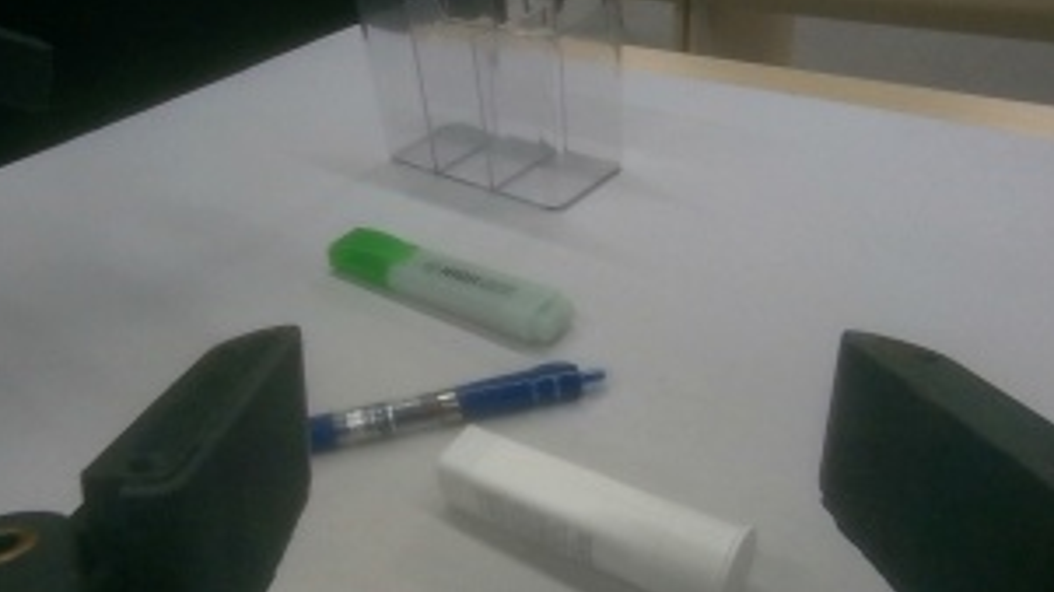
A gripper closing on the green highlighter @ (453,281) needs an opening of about 0.024 meters.
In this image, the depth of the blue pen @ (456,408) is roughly 0.263 meters.
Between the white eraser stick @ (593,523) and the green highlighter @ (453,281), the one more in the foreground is the white eraser stick.
